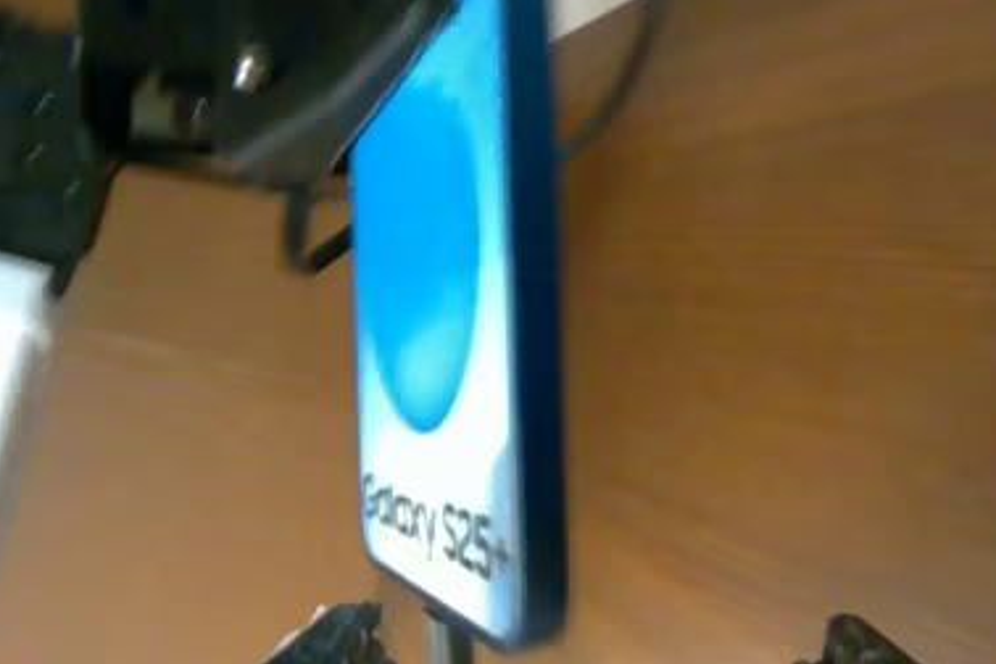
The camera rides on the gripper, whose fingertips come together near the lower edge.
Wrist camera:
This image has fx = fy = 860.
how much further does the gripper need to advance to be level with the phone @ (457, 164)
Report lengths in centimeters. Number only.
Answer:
4.8
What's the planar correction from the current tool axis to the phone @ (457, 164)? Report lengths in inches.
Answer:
0.8 left; 1.7 up
